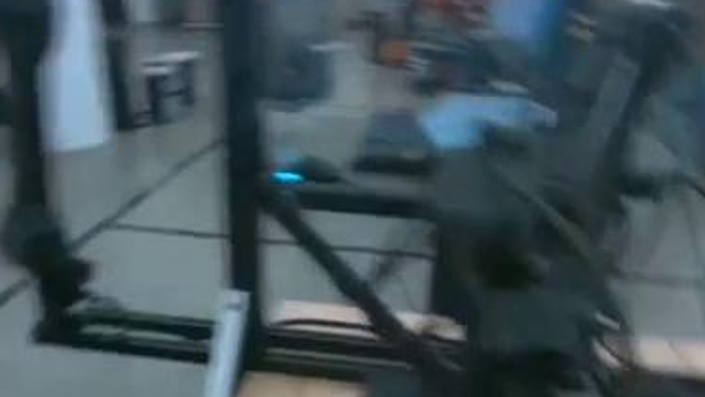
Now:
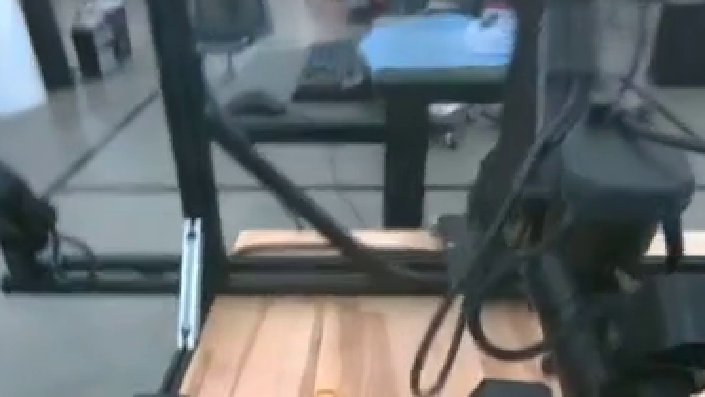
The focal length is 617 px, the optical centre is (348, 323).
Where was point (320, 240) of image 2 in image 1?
[364, 320]
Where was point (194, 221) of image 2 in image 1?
[236, 293]
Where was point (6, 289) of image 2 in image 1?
[35, 335]
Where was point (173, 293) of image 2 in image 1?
[204, 364]
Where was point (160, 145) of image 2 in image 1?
[213, 192]
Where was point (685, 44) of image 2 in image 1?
out of view
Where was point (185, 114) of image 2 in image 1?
[240, 182]
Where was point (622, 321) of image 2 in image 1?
moved
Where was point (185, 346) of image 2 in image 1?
out of view
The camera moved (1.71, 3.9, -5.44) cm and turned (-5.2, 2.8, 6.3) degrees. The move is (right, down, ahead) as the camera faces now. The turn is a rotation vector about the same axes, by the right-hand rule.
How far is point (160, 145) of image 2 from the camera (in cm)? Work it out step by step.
Same point in image 1: (213, 192)
Lens distortion: small
Without the rotation = (213, 192) rotated by (5.2, -2.8, -6.3) degrees = (160, 148)
Shift in y = 148 - 145 = 3 px, too small to triangulate
Depth by eye: about 371.3 cm
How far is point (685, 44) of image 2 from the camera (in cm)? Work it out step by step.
Same point in image 1: out of view, so can't triangulate
Depth by eye: about 434.2 cm
